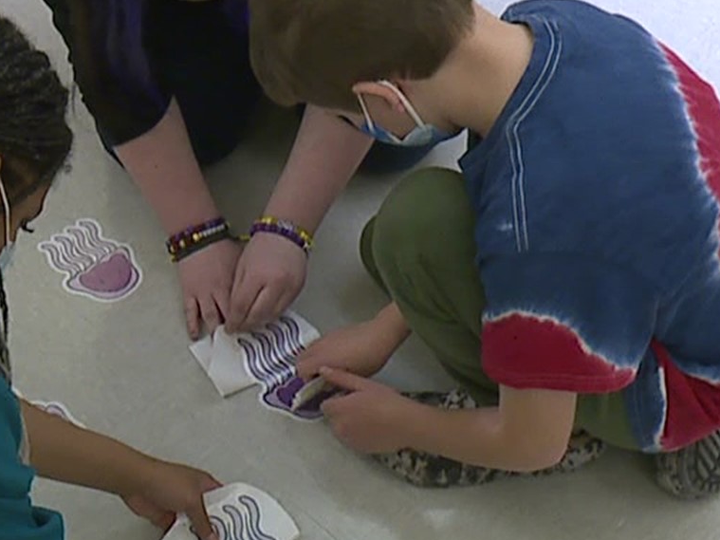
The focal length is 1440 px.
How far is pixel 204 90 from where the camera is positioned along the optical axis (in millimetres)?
1845

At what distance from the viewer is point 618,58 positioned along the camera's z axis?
126 cm

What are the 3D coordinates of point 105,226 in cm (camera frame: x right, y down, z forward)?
(-33, -6, 187)

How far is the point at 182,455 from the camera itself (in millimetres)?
1610

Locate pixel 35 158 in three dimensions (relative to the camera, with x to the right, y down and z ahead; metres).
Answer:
(-0.24, -0.08, 1.06)

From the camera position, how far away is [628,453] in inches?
63.0

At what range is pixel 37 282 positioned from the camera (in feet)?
5.90

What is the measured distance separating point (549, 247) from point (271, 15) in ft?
1.00

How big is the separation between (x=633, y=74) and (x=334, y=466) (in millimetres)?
575

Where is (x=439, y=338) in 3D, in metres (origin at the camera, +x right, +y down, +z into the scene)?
(0.08, 0.07, 1.52)

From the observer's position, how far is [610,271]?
123 cm

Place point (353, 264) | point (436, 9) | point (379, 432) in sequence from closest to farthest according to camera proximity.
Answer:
point (436, 9) < point (379, 432) < point (353, 264)

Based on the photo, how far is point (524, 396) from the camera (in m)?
1.33

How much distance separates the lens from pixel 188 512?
1.49 meters

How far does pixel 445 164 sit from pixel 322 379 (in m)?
0.44

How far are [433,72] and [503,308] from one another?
21 cm

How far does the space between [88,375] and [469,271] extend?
525 millimetres

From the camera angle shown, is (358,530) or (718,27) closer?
(358,530)

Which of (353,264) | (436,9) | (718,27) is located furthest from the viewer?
(718,27)

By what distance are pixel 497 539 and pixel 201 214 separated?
0.54 meters

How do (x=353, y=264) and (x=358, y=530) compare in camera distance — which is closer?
(x=358, y=530)

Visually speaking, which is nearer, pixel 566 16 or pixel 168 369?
pixel 566 16

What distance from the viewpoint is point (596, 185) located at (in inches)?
47.6
